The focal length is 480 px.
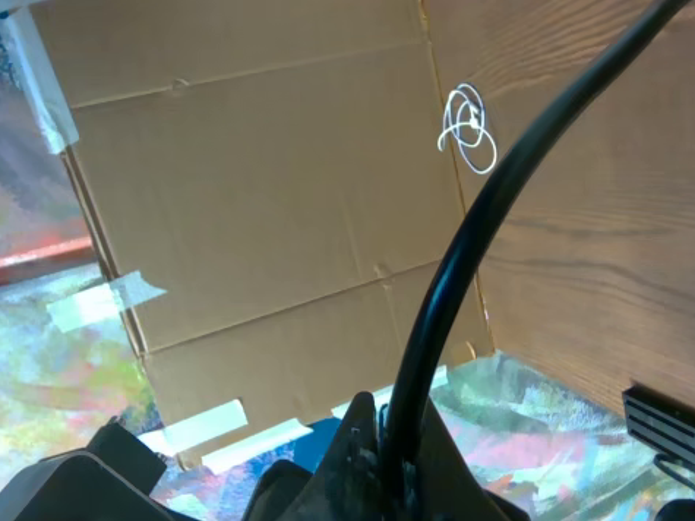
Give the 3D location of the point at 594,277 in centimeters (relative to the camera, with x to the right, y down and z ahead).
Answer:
(31.0, 2.1, 57.4)

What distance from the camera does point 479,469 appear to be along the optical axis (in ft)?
3.17

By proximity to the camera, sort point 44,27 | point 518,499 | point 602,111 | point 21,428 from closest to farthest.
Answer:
point 602,111
point 44,27
point 21,428
point 518,499

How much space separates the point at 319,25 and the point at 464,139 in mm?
299

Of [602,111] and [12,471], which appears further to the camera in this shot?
[12,471]

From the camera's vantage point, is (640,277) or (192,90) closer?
(640,277)

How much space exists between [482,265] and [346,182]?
0.960 feet

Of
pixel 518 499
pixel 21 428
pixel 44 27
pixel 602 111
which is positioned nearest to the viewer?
pixel 602 111

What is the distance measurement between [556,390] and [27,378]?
37.62 inches

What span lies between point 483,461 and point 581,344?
1.462 feet

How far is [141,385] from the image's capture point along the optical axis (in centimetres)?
76.8

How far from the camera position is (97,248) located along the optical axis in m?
0.73

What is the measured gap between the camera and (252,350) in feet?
2.63

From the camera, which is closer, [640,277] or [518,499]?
[640,277]

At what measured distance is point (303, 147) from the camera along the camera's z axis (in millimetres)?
782

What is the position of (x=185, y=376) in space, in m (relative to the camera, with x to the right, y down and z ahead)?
(-0.260, 0.187, 0.782)

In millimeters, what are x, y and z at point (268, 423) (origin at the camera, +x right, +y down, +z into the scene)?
(-134, 280, 827)

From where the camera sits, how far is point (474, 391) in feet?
3.07

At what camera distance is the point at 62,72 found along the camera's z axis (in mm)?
684

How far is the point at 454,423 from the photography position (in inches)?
37.04

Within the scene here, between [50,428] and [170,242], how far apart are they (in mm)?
332

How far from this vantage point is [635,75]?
434mm

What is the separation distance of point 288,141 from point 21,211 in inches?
15.54
